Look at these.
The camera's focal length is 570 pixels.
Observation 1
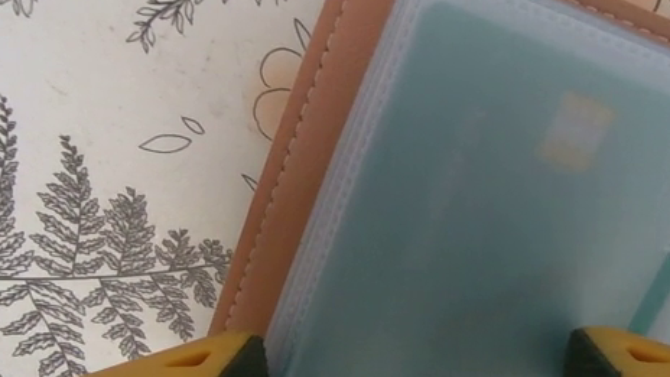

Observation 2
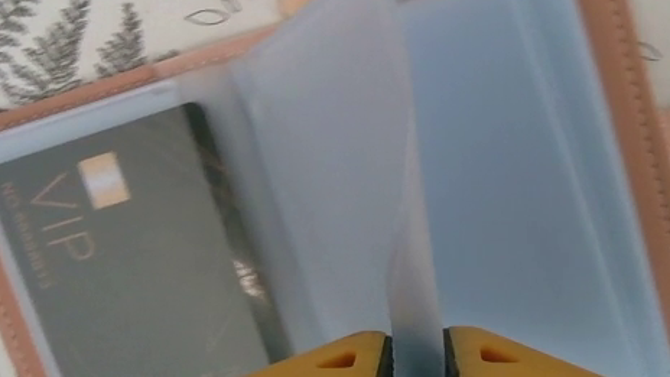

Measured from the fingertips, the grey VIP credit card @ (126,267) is 7.4cm away.
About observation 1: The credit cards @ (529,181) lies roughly 3.5cm from the fingertips.
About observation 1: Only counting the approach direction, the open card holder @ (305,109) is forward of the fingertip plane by 2.0cm.
